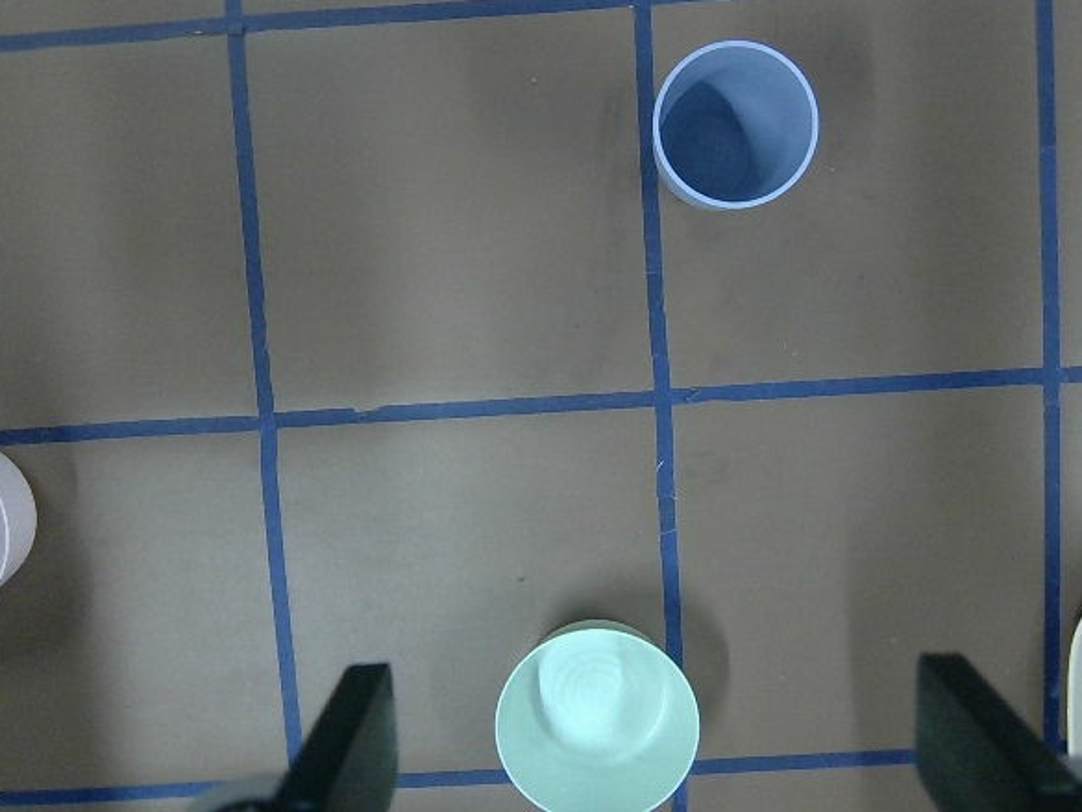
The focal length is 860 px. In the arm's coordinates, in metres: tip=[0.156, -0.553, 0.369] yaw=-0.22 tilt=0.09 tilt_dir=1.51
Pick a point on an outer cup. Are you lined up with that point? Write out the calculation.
Outer cup: at (737, 119)
Spot straight below the gripper: (617, 447)
Error right in the image ≈ 0.074 m
Error up in the image ≈ 0.193 m
Image right, in the arm's axes = (cos(yaw), sin(yaw)) = (cos(-0.22), sin(-0.22)) = (0.976, -0.218)
Image up, in the arm's axes = (-sin(yaw), cos(yaw)) = (0.218, 0.976)
Move = error right × image right + error up × image up = 0.074 × (0.976, -0.218) + 0.193 × (0.218, 0.976) = (0.114, 0.172) m
Target = tip + move = (0.156, -0.553) + (0.114, 0.172) = (0.270, -0.381) m
Distance to move = √(0.114² + 0.172²) = 0.206 m
Lined up (within 0.02 m)? 0.206 ≥ 0.02, so no
